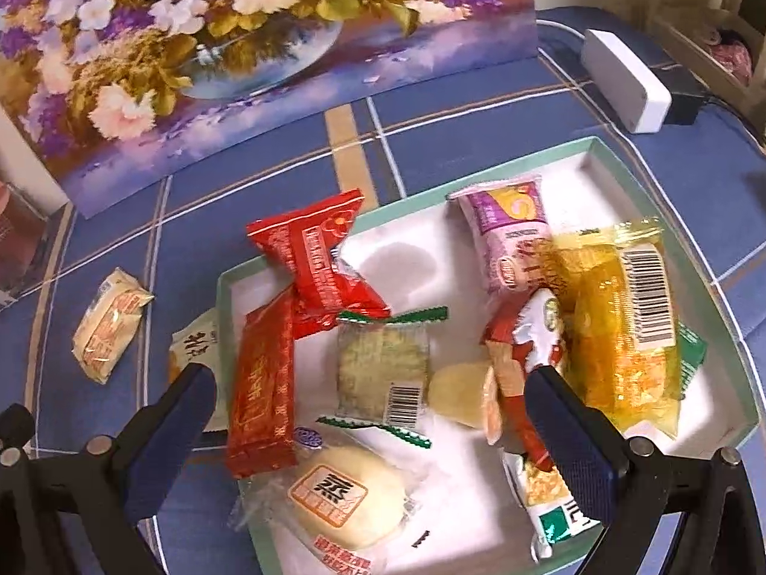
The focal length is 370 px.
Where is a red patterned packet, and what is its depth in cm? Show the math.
Position in the image: (305, 238)
Opposite edges: (303, 208), (331, 327)
Span in the image = √((331 − 303)² + (327 − 208)²) = 122 px
True span ≈ 7.6 cm
Distance from the camera = focal length × true span / span in the image = 370 × 7.6 / 122 = 23.0 cm
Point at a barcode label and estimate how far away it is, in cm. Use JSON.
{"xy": [654, 328], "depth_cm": 12.3}
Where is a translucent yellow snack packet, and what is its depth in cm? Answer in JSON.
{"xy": [623, 361], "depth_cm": 12.4}
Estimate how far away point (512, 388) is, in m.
0.15
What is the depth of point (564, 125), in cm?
27.4
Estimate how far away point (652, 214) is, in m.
0.19
